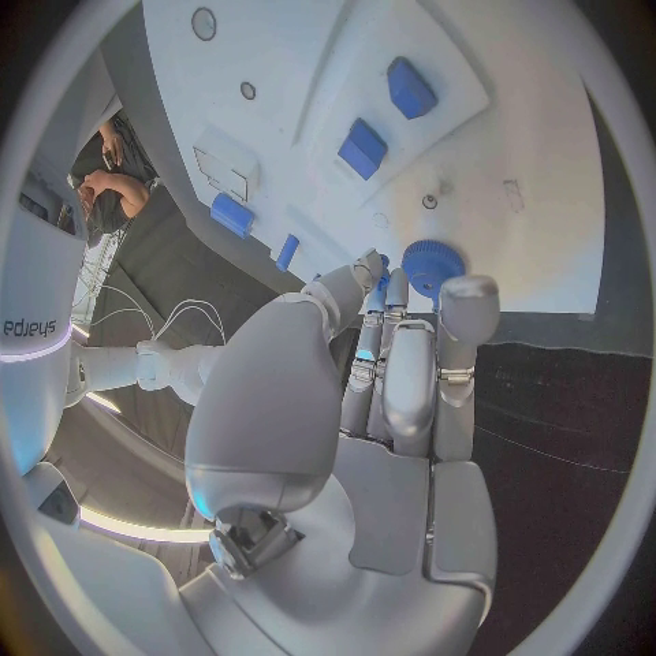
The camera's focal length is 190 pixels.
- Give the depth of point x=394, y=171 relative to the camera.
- 97 millimetres
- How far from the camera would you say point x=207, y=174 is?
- 157 millimetres
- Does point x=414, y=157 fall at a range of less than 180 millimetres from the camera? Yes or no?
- Yes
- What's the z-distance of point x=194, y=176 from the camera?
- 209 millimetres
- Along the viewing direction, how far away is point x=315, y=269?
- 280 millimetres
